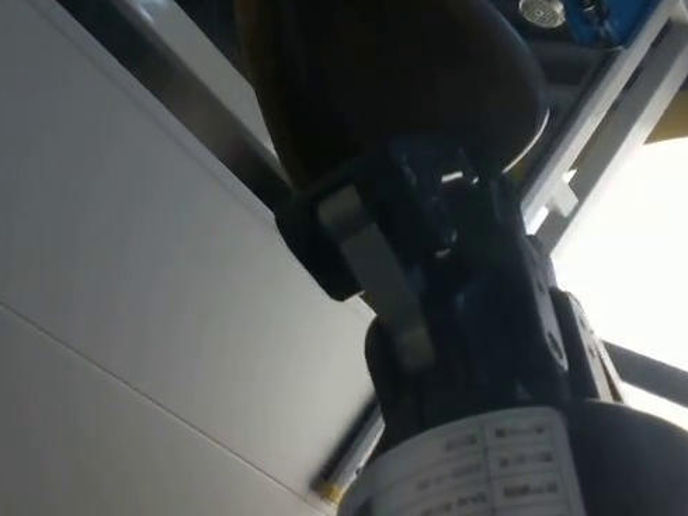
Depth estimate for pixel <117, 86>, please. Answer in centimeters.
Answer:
around 126.1 centimeters
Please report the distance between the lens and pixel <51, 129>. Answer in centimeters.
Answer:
around 120.7 centimeters
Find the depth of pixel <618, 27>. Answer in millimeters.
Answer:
around 1865 millimeters
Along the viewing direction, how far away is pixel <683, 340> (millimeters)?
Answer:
around 1784 millimeters
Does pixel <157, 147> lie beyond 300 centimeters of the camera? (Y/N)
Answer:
N
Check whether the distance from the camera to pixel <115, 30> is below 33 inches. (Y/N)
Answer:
N
